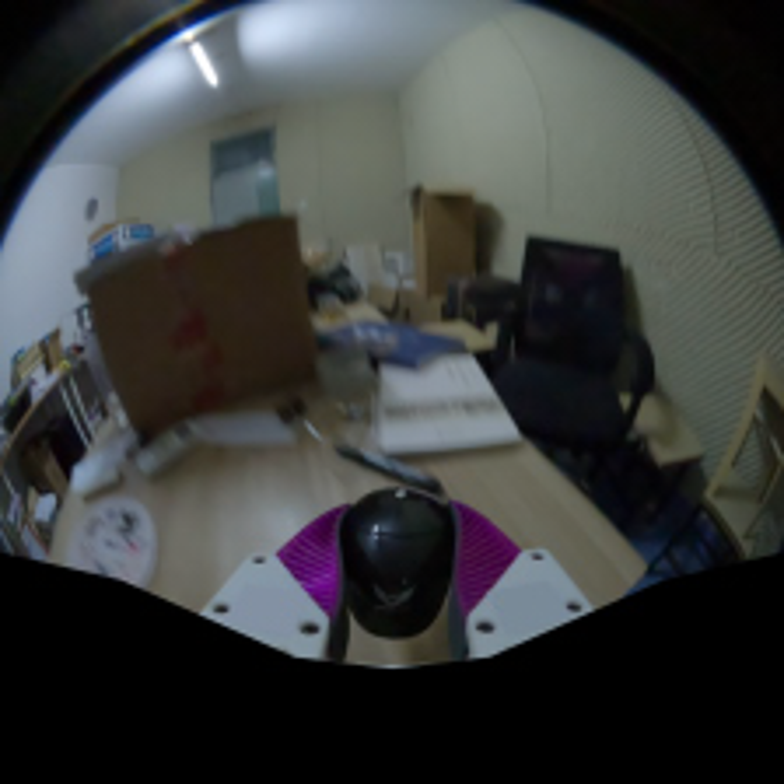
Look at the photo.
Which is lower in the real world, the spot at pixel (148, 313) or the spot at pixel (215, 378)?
the spot at pixel (215, 378)
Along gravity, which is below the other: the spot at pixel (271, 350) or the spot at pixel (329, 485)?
the spot at pixel (329, 485)
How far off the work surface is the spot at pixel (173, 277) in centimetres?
25.7cm
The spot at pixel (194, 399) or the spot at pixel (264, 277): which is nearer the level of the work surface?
the spot at pixel (194, 399)
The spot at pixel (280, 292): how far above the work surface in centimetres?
17.7cm
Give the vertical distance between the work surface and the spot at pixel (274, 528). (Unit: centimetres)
0.0cm
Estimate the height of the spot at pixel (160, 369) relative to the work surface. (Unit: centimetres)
11.2cm
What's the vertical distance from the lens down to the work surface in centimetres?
25.6cm
